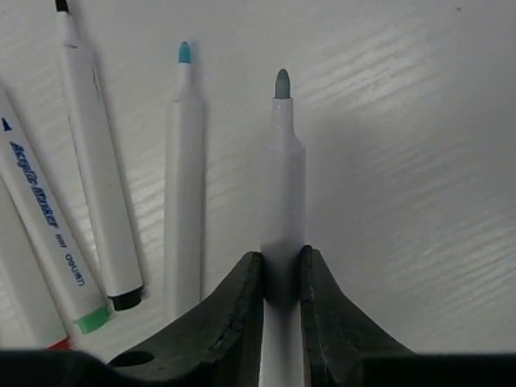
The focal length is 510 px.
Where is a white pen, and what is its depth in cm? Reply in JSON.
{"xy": [120, 271], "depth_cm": 18.5}
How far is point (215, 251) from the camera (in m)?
0.19
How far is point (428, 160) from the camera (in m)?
0.18
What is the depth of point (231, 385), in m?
0.08
